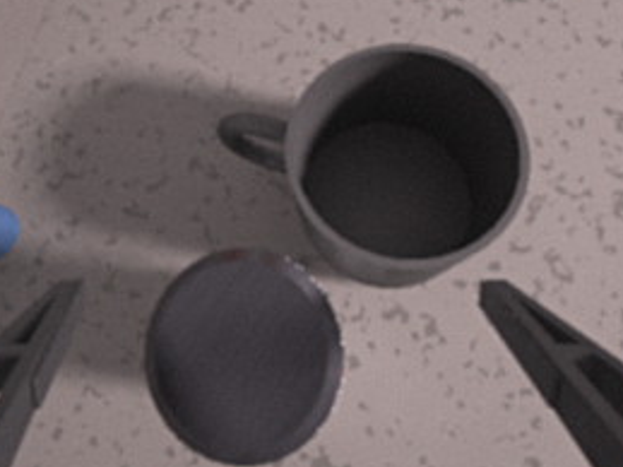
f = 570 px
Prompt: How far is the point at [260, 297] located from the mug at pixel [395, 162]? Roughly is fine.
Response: 0.16 m

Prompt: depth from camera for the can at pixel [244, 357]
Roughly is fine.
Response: 0.15 m

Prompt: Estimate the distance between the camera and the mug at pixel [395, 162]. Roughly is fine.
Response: 0.29 m

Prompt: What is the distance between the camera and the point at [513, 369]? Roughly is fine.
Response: 0.28 m

